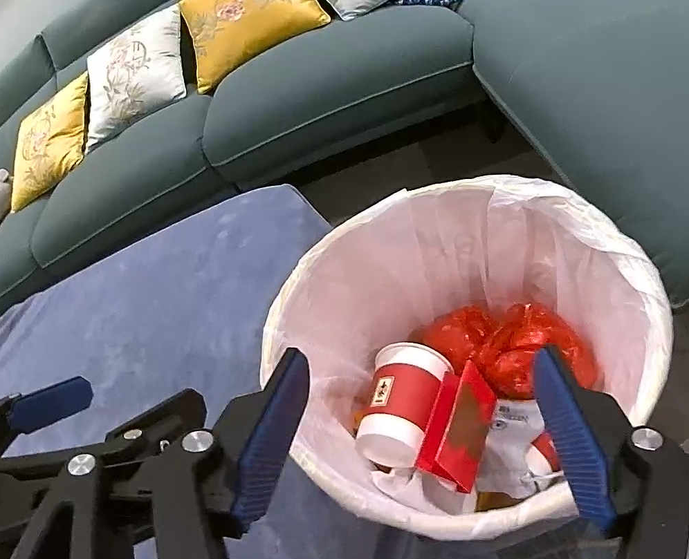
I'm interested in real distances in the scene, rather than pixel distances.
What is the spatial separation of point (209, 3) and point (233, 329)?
1.157 m

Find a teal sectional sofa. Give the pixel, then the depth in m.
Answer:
[661,96], 0.459 m

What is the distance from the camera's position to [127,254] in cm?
61.4

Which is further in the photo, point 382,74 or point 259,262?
point 382,74

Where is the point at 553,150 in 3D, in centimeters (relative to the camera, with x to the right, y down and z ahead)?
(31.8, -19.9, 58.6)

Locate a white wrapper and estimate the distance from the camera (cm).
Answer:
[511, 431], 30.4 cm

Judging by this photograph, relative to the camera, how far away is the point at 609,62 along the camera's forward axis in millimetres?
542

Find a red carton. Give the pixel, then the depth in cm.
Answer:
(461, 422), 28.6 cm

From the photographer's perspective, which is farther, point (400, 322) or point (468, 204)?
point (400, 322)

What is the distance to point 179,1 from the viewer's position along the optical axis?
121.4cm

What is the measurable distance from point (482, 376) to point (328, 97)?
30.43 inches

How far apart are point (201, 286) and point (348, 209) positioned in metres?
0.714

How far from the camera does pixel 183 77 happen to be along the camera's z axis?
3.815 ft

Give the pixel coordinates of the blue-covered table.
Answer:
[155, 281]

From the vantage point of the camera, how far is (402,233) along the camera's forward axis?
1.103 feet

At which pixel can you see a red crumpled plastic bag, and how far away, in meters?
(517,337), 0.318 meters

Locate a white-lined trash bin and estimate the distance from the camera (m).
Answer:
[640,281], 0.206 m

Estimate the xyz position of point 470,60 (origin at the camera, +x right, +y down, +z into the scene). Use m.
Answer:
(0.273, -0.500, 0.856)

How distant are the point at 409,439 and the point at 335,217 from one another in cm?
91.7

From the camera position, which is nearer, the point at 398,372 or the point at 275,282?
the point at 398,372

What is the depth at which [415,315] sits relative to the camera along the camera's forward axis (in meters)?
0.392

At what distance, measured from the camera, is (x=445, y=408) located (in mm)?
314

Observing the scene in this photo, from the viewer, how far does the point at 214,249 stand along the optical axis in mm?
529
